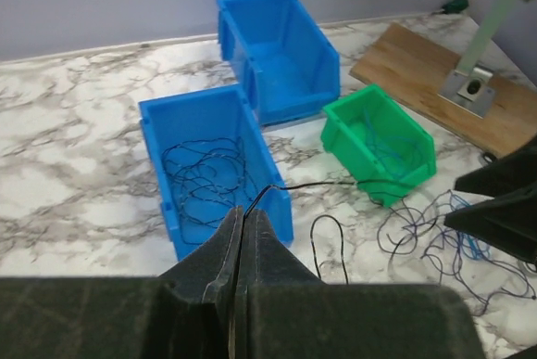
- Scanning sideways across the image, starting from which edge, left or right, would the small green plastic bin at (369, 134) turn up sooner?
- Right
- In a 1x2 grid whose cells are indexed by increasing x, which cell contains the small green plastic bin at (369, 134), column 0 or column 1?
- Column 1
